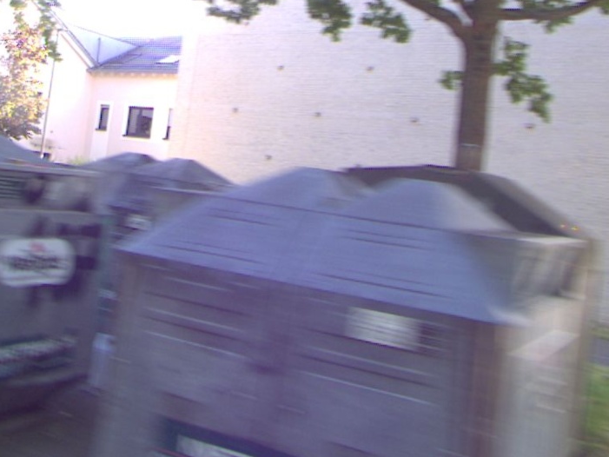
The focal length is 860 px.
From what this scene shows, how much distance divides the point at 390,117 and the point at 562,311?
666 inches

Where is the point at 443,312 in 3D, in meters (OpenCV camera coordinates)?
(0.42, 0.25, 2.75)

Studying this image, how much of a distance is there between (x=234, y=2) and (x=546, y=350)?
8.65 metres

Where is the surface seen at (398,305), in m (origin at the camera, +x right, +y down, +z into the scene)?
(0.29, 0.23, 2.79)

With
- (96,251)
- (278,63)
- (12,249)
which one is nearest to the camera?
(12,249)

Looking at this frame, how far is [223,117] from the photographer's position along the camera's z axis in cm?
2299

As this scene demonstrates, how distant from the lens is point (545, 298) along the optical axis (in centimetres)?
357

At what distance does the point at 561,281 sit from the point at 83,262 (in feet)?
8.63

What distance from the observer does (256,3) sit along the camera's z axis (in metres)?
12.6

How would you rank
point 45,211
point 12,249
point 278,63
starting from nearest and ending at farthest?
1. point 12,249
2. point 45,211
3. point 278,63

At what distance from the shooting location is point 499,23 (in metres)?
8.88

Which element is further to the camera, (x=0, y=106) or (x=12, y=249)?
(x=0, y=106)

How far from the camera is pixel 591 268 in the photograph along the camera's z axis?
17.9 feet

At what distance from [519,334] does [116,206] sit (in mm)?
4038

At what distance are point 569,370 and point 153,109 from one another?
1537 inches

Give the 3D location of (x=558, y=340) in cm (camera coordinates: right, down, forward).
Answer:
(96, 41, 348)

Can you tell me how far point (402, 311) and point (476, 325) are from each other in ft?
0.76

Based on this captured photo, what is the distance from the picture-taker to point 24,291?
4.48m

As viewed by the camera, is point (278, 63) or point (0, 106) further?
point (0, 106)

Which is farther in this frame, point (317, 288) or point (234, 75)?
point (234, 75)

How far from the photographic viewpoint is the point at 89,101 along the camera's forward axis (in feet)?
143

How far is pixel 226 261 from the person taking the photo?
3043mm

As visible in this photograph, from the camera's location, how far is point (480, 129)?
882 centimetres
